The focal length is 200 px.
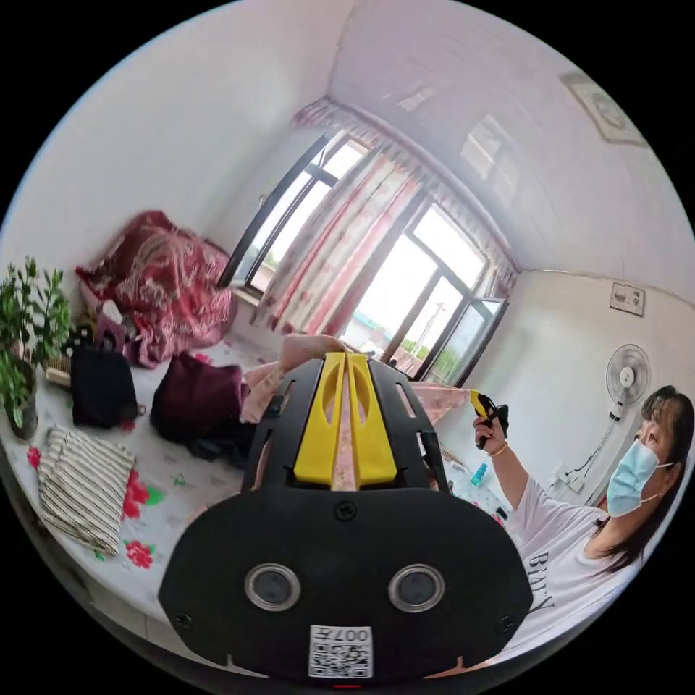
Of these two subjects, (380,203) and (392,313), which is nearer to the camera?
(380,203)

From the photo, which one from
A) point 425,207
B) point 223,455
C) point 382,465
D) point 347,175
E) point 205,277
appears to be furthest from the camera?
point 425,207

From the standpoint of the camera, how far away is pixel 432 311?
2584mm

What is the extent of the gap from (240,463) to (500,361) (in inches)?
109.00

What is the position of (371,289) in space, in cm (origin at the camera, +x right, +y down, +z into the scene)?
(24.5, -73.0, 225.3)

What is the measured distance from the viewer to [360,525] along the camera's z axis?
4.2 cm

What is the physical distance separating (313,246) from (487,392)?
252.3 centimetres

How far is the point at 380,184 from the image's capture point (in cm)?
163.4

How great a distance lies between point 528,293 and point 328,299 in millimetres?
2679

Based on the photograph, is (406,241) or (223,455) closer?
(223,455)

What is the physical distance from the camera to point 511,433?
5.462 feet

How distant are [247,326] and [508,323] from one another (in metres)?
3.156

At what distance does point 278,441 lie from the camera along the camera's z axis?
0.070m

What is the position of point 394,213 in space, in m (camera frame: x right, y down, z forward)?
(0.466, -1.435, 1.777)

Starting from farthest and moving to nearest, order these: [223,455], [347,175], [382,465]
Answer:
1. [347,175]
2. [223,455]
3. [382,465]

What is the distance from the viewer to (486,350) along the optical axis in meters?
2.369

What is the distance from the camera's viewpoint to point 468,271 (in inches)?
98.14

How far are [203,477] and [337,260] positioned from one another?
6.200 feet

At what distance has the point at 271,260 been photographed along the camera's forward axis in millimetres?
1953

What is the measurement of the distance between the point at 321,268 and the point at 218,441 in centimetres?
164.6

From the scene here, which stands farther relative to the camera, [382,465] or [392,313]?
[392,313]

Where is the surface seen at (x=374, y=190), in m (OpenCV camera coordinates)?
(0.251, -1.633, 1.652)

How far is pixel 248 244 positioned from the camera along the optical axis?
51.68 inches
